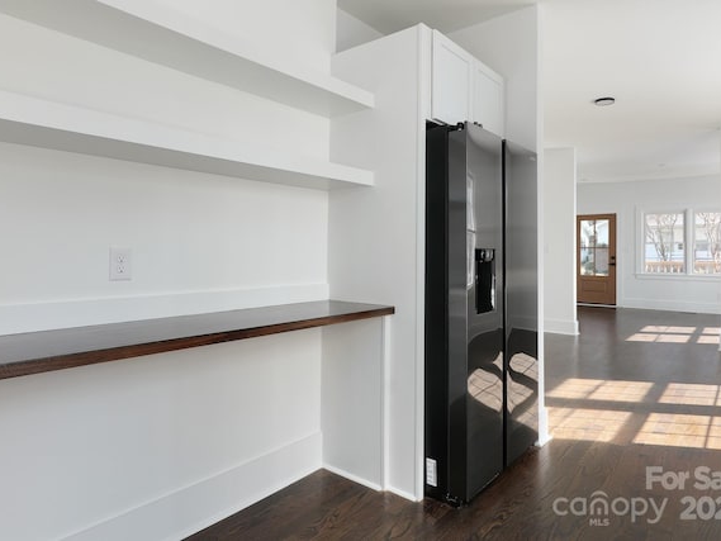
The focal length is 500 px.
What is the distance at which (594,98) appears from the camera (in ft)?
14.8

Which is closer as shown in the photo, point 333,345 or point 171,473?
point 171,473

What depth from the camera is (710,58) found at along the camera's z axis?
357 cm

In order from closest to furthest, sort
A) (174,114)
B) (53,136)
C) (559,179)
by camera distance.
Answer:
(53,136), (174,114), (559,179)

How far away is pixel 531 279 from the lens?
2.77 metres

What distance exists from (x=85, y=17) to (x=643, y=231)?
10.1 metres

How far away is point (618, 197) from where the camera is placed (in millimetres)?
9705

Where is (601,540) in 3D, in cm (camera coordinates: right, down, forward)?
(92, 103, 191)

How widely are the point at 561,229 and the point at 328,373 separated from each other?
17.3 feet

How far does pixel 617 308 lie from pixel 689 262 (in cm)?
146

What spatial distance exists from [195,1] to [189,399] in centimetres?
155

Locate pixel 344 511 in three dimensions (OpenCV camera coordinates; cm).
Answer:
(-7, 102, 214)

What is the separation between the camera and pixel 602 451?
2.76 meters

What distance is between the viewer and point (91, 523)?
172 centimetres

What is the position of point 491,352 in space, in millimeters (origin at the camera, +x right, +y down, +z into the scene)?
(620, 390, 2374)

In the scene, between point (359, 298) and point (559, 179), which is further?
point (559, 179)

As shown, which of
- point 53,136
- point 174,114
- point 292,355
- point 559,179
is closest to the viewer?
point 53,136

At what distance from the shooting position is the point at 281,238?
234 centimetres

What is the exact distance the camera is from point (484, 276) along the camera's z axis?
2.35 m

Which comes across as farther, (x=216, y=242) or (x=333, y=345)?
(x=333, y=345)

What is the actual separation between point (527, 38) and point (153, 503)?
9.56 ft

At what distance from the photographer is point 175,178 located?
6.36 feet

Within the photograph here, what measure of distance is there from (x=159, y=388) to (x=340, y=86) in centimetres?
145
